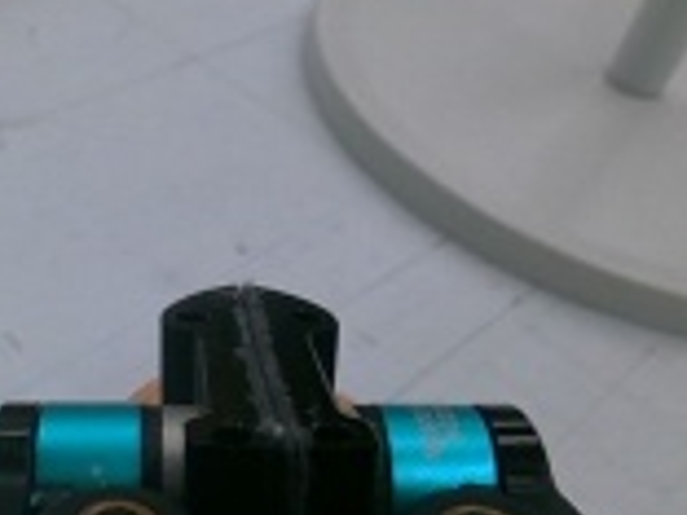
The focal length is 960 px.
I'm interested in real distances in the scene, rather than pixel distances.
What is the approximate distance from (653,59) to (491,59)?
0.156 ft

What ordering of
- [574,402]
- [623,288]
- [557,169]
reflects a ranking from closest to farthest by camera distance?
[574,402], [623,288], [557,169]

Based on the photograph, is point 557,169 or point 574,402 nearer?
point 574,402

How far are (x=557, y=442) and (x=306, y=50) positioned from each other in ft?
0.500

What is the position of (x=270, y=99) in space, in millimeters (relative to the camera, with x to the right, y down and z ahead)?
(-23, -48, 296)

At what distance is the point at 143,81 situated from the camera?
0.937 ft

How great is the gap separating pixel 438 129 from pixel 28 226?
0.121 m

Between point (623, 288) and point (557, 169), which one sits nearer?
point (623, 288)

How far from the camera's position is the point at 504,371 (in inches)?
9.17

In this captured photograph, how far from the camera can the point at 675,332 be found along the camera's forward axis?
261 mm

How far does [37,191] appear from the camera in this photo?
235mm

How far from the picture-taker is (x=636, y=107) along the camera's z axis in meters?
0.325

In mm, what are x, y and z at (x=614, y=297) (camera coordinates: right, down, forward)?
(65, 11, 256)

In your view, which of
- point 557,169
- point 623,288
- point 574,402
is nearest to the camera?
point 574,402

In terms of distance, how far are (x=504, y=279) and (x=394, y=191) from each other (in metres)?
0.039

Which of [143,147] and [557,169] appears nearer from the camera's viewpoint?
[143,147]

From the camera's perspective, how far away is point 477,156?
279mm

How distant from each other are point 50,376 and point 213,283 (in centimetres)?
5.0

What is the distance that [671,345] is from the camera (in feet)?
0.842

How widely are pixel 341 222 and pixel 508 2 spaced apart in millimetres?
141

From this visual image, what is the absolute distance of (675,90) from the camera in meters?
0.340

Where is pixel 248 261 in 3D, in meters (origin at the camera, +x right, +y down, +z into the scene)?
(-0.024, 0.001, 0.237)

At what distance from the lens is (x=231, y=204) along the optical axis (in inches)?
9.91
